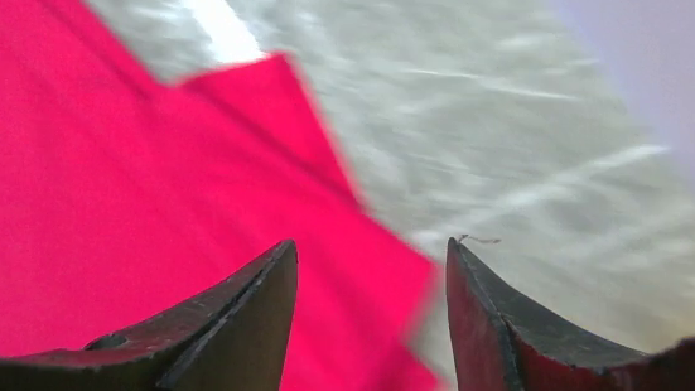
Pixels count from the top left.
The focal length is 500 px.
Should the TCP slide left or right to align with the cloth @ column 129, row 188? Left.
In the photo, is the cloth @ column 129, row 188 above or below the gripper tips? Above.
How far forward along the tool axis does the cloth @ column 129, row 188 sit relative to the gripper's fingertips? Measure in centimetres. 11 cm.
